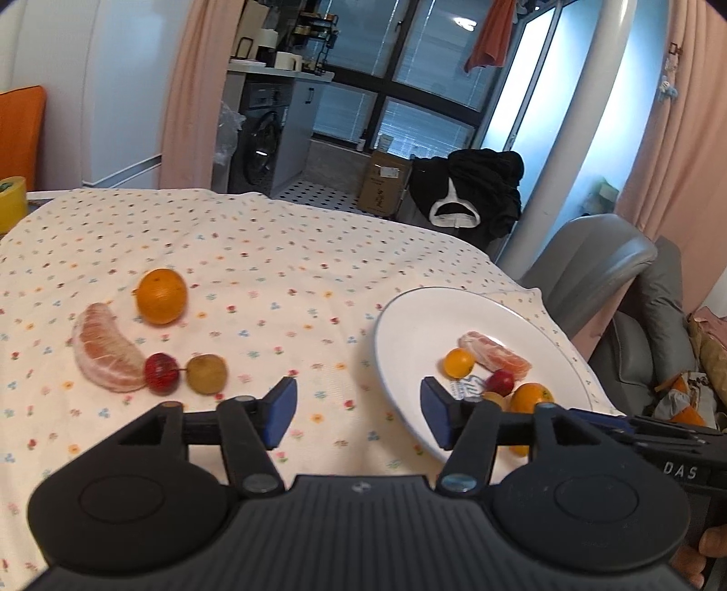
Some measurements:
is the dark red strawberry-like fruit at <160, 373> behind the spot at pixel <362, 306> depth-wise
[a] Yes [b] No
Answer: b
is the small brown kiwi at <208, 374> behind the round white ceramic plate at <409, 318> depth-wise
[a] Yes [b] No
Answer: b
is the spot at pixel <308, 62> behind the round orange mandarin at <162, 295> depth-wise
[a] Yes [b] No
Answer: a
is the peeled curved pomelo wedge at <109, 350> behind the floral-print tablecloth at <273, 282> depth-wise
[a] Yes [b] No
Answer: b
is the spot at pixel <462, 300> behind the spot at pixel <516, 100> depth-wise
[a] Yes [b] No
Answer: b
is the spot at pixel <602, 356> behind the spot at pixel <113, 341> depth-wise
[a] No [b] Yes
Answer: b
